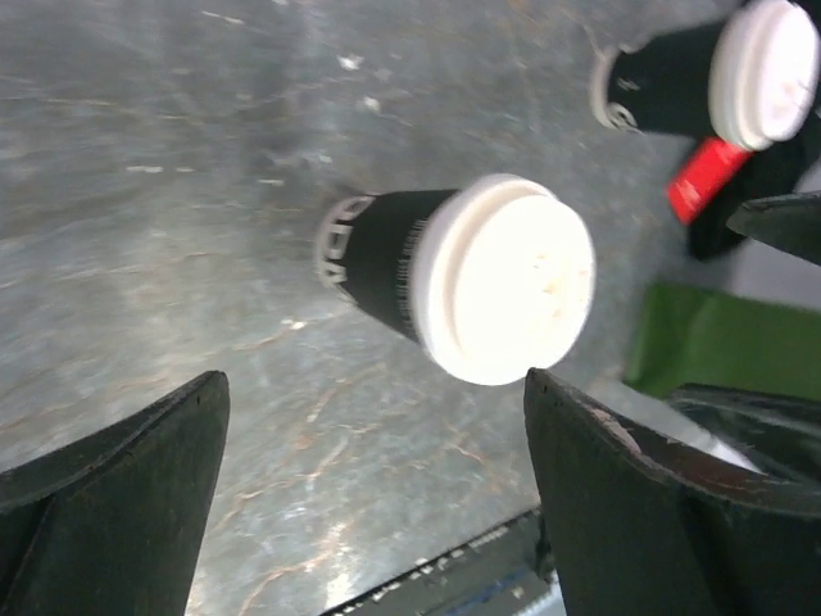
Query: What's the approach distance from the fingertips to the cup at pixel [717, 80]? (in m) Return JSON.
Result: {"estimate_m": 0.245}
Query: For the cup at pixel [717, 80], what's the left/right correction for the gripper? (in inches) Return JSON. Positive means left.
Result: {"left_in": -8.4}
